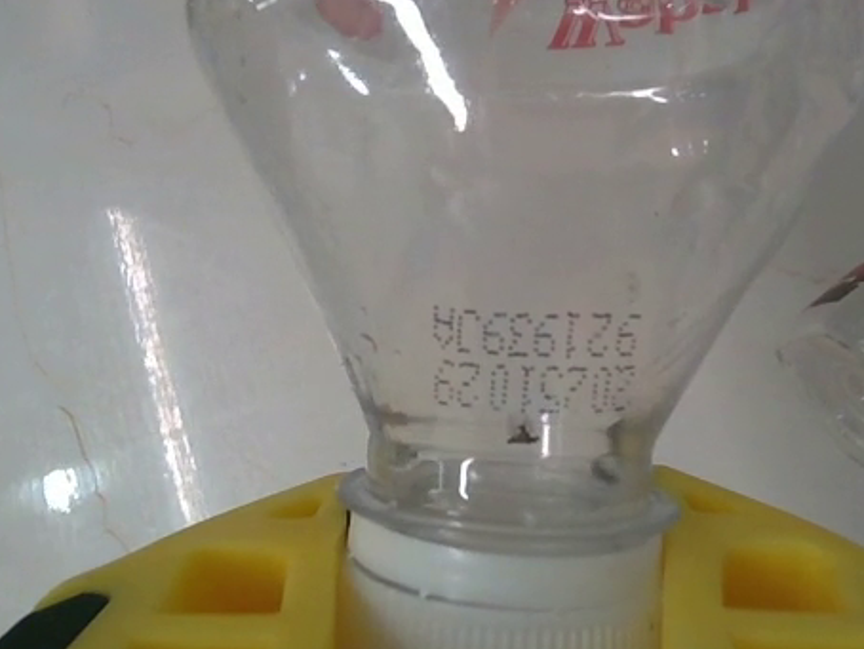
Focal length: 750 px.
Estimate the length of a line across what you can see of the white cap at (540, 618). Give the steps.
True size ≈ 2.7 cm
Edge pixels: (343, 608), (657, 625)
Apparent size = √((657 − 343)² + (625 − 608)²) = 314 px
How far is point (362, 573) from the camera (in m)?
0.07
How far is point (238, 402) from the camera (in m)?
0.28
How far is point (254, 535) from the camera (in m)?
0.07
